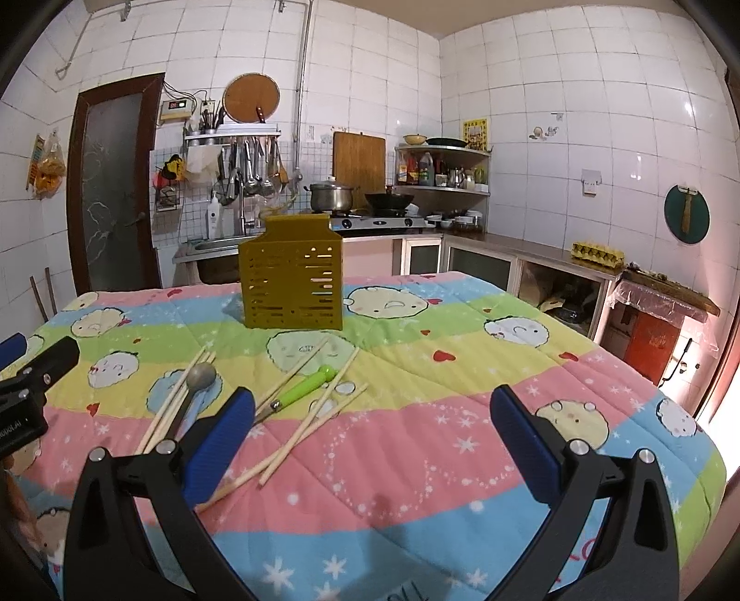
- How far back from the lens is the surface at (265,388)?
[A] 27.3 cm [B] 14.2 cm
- A
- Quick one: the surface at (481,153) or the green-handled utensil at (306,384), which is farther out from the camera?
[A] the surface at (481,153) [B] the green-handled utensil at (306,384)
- A
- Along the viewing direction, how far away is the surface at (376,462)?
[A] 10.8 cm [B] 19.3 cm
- B
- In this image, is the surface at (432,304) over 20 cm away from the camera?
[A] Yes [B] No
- A
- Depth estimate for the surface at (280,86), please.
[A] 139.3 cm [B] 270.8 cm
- A
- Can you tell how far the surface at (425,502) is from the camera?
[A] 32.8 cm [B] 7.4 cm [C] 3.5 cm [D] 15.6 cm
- D
